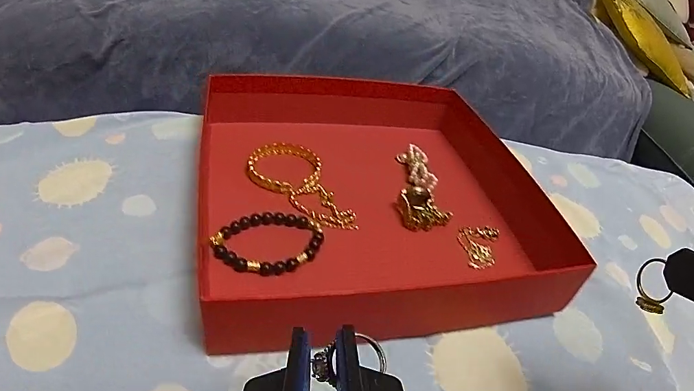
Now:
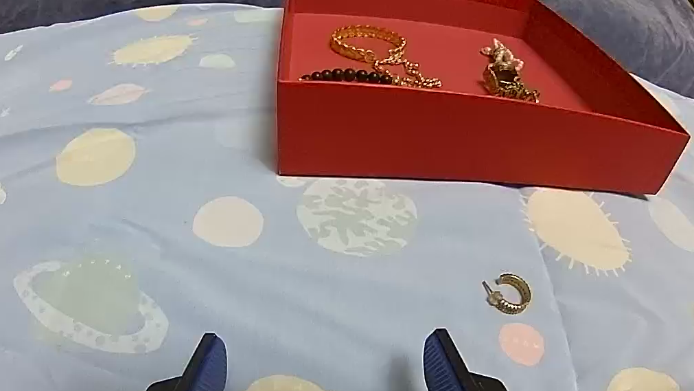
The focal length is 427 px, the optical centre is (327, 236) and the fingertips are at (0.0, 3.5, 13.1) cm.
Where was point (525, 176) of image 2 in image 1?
[433, 328]
